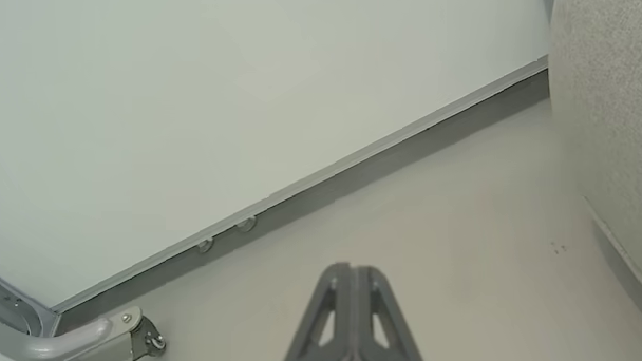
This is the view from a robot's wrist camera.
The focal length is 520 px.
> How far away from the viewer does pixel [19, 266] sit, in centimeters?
84.7 centimeters
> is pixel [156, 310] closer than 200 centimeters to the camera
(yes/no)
yes
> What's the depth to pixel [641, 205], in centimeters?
31.9 centimeters
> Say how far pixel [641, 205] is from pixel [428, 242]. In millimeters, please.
371 millimeters
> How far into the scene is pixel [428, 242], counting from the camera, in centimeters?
68.0 centimeters
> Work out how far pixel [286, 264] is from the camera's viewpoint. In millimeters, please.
793 millimeters
